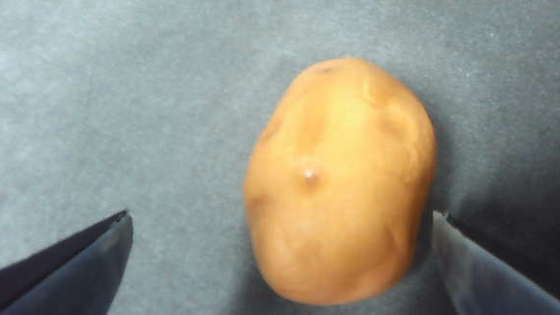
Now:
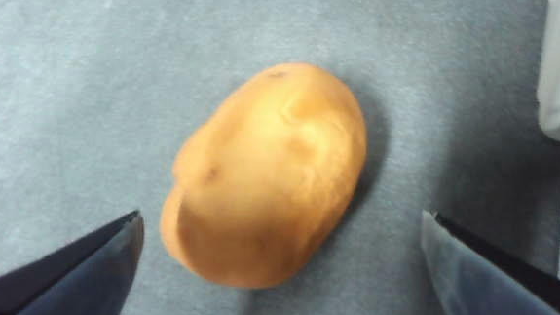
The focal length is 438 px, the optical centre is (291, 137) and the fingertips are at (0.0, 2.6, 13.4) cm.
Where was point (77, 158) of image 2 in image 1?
[107, 93]
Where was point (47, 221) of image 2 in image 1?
[62, 148]
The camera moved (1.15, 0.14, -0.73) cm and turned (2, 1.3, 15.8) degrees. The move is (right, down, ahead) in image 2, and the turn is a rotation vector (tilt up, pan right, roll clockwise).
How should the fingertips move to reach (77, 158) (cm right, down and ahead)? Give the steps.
In image 1: (107, 93)
Lens distortion: small
Corrected for the turn = (107, 93) rotated by (-2, -1.3, -15.8) degrees = (92, 161)
Disparity in x = 92 − 77 = 15 px
Pixels from centre = 92 − 291 = -199 px
Depth = (focal length × move right − pixels from centre × move ahead) / disparity = (438 × 1.15 − (-199) × (-0.73)) / 15 = (503.7 − 145.27) / 15 = 358.43 / 15 = 23.9 cm
Right of the camera = (x − centre x) × depth / focal length = (77 − 291) × 23.9 / 438 = -11.7 cm
Down from the camera = (y − centre y) × depth / focal length = (158 − 137) × 23.9 / 438 = 1.1 cm
Offset = (right, down, depth) − fingertips = (-11.7, 1.1, 23.9) − (0.0, 2.6, 13.4) = (-11.7, -1.5, 10.5) cm
Between the fingers? no
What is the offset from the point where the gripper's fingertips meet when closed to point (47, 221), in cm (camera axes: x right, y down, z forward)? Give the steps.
In image 1: (62, 148)
Lens distortion: small
Corrected for the turn = (62, 148) rotated by (-2, -1.3, -15.8) degrees = (62, 228)
Disparity in x = 62 − 47 = 15 px
Pixels from centre = 62 − 291 = -229 px
Depth = (focal length × move right − pixels from centre × move ahead) / disparity = (438 × 1.15 − (-229) × (-0.73)) / 15 = (503.7 − 167.17) / 15 = 336.53 / 15 = 22.4 cm
Right of the camera = (x − centre x) × depth / focal length = (47 − 291) × 22.4 / 438 = -12.5 cm
Down from the camera = (y − centre y) × depth / focal length = (221 − 137) × 22.4 / 438 = 4.3 cm
Offset = (right, down, depth) − fingertips = (-12.5, 4.3, 22.4) − (0.0, 2.6, 13.4) = (-12.5, 1.7, 9.0) cm
Between the fingers? no
